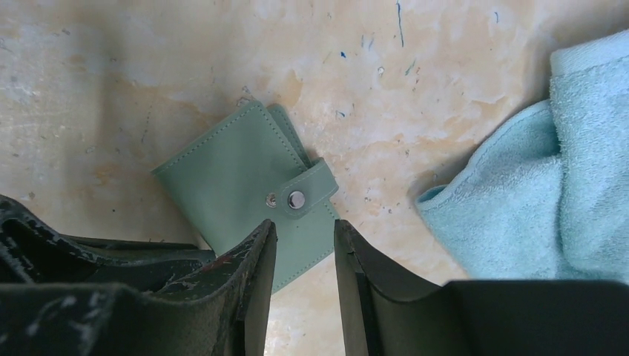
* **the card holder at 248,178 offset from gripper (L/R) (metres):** 0.033 to the left
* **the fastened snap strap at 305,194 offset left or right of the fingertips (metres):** 0.001 to the left
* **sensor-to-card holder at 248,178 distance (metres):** 0.179
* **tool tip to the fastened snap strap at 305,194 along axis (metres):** 0.029
